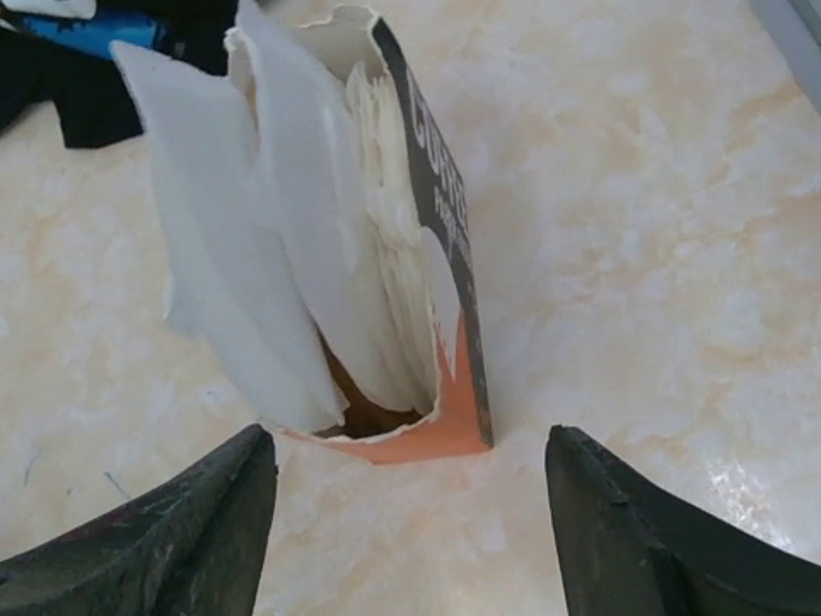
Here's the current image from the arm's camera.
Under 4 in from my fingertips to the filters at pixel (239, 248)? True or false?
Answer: True
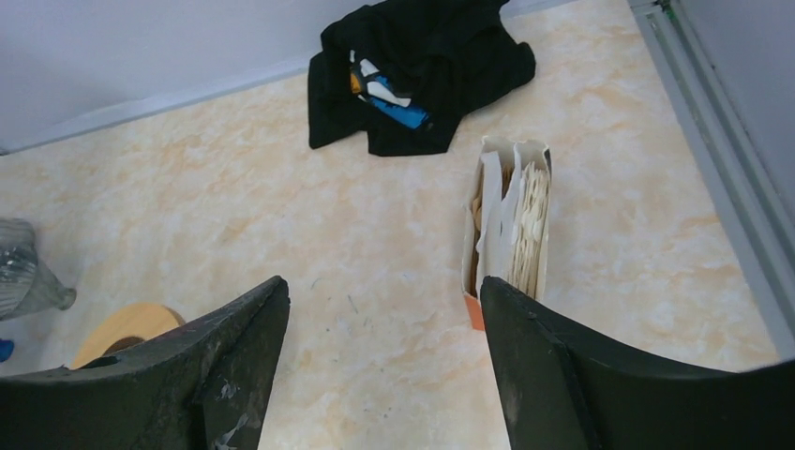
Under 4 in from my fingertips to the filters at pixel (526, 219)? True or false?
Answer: False
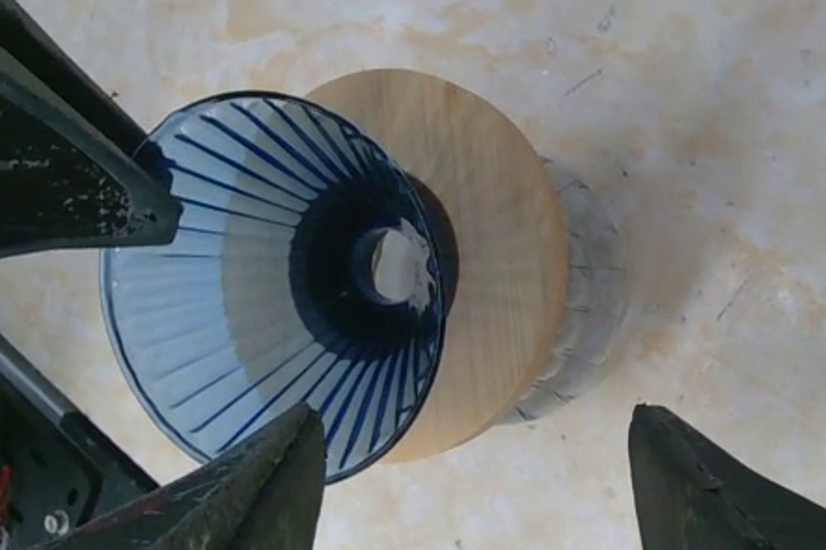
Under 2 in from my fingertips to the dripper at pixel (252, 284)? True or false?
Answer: False
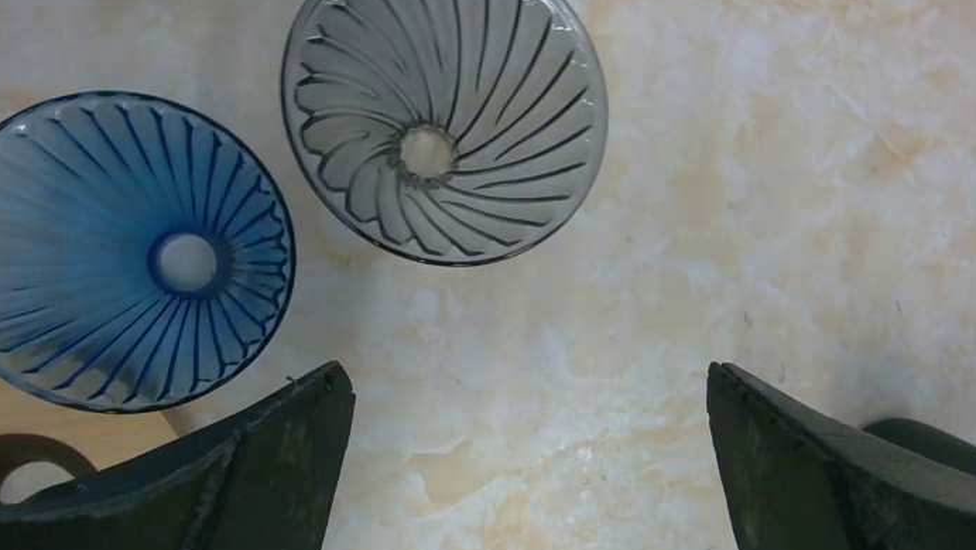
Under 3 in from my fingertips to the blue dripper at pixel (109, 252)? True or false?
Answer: False
